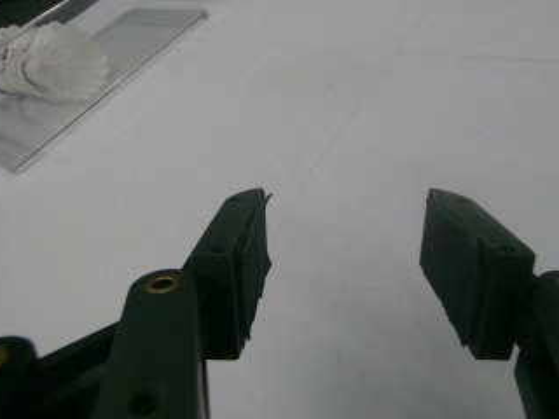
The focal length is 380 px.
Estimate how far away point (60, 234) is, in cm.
23.9
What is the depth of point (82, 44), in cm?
34.1
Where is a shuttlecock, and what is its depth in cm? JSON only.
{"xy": [53, 61], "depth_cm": 33.5}
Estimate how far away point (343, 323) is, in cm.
15.5
